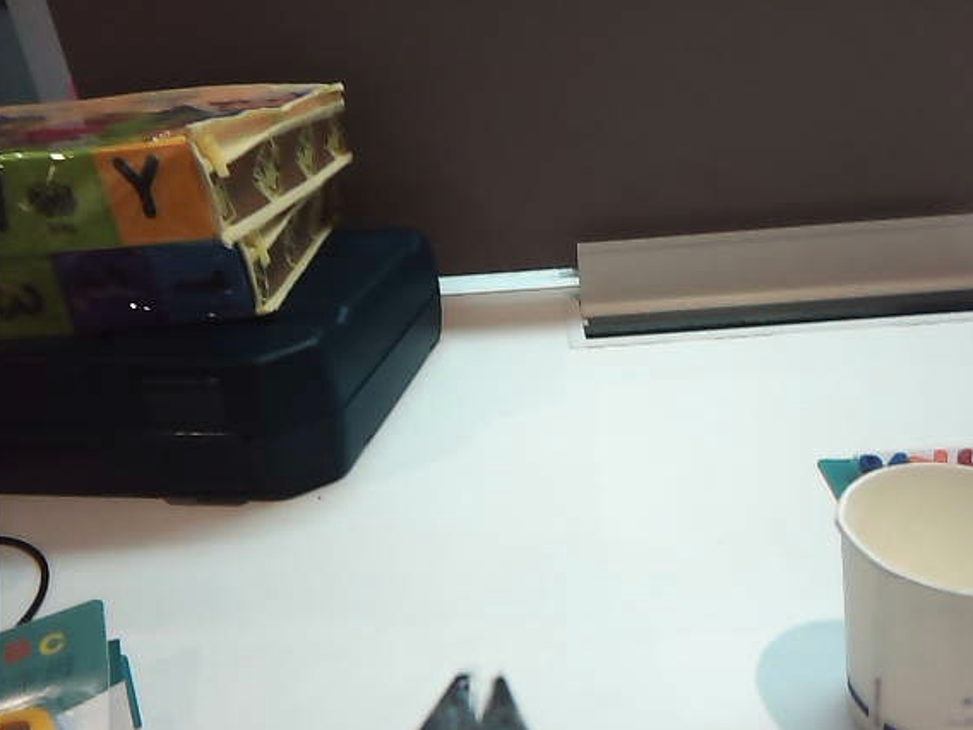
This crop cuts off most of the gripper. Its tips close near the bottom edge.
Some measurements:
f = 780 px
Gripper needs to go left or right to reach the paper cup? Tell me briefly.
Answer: From what I can see, right.
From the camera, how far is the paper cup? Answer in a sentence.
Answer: The paper cup sits about 28.2 cm away.
